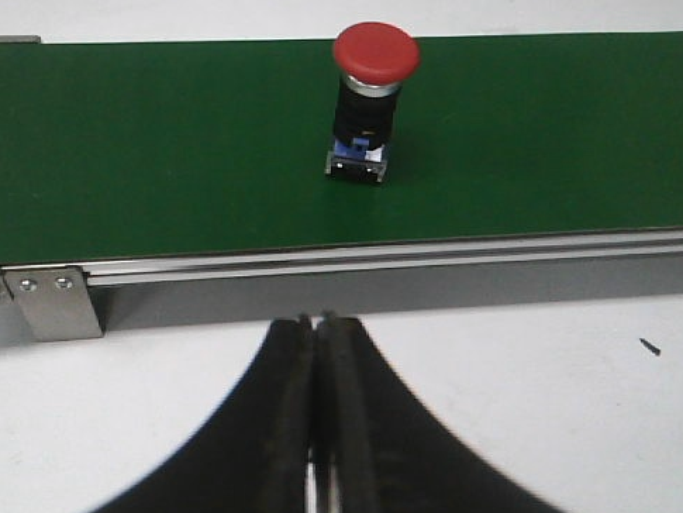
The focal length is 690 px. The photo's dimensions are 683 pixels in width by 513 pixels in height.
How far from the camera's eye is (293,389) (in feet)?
0.31

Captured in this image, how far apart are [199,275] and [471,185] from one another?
14.4cm

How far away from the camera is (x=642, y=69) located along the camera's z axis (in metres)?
0.42

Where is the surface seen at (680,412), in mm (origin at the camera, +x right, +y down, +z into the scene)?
(176, 80, 377)

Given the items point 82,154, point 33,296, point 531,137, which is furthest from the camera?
point 531,137

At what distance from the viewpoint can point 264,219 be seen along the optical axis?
1.088 feet

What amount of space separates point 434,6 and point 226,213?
1.005ft

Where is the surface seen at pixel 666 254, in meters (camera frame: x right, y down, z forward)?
(0.169, -0.002, 0.371)

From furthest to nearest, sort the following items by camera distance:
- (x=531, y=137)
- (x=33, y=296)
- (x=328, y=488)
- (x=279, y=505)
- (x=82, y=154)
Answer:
(x=531, y=137) → (x=82, y=154) → (x=33, y=296) → (x=328, y=488) → (x=279, y=505)

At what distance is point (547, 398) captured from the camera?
374 mm

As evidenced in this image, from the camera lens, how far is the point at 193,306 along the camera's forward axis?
381 mm

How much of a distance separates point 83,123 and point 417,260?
0.19 metres

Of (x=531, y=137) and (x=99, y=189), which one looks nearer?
(x=99, y=189)

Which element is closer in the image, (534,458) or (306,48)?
(534,458)

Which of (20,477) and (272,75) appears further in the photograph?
(272,75)

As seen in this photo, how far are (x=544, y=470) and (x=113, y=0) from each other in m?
0.43

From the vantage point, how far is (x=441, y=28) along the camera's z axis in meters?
0.53

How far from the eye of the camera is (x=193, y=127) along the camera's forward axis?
359 millimetres

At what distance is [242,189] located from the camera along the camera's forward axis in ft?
1.12

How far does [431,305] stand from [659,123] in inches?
6.45

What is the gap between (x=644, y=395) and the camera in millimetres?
380

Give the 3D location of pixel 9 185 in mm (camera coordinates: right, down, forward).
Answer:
(-160, -34, 328)

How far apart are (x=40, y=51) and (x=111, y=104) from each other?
0.06 meters
